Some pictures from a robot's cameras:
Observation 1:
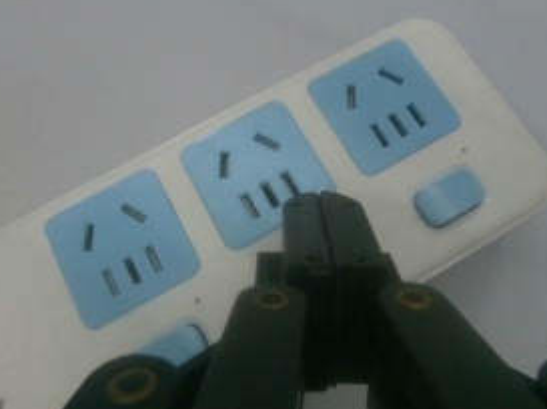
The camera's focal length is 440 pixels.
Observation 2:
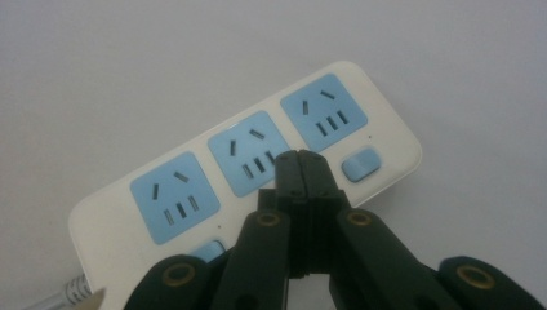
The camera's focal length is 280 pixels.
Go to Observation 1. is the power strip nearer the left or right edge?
Right
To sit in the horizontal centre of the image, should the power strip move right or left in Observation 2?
Right
